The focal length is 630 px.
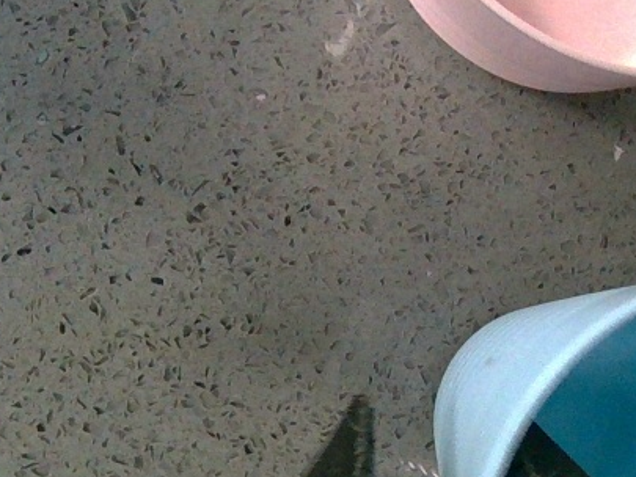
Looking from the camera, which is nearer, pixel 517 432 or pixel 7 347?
pixel 517 432

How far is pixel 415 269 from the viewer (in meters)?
0.156

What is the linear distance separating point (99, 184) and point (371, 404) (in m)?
0.082

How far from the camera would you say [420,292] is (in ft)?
0.510

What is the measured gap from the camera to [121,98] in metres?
0.152

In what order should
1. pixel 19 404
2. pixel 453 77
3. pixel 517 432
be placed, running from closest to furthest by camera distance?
pixel 517 432 < pixel 19 404 < pixel 453 77

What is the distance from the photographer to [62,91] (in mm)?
151

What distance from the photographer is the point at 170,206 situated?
0.151m

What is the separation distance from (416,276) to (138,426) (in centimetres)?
7.4

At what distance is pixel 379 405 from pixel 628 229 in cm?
8.3

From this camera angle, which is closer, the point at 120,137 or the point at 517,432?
the point at 517,432

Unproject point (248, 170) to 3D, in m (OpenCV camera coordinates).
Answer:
(-0.016, -0.016, 0.154)

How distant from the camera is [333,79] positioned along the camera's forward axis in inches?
6.26

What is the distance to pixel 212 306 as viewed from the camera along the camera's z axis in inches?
5.89

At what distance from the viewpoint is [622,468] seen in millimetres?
134

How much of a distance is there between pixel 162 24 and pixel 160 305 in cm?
6.7

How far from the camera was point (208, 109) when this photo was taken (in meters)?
0.154

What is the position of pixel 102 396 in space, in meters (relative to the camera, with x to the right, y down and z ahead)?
(-0.048, 0.036, 0.145)

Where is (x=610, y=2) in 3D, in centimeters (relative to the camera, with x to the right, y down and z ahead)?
(7.9, -6.4, 16.4)

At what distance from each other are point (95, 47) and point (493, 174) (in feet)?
0.334

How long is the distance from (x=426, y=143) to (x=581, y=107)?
0.046 metres

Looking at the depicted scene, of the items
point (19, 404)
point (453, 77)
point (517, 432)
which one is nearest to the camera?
point (517, 432)
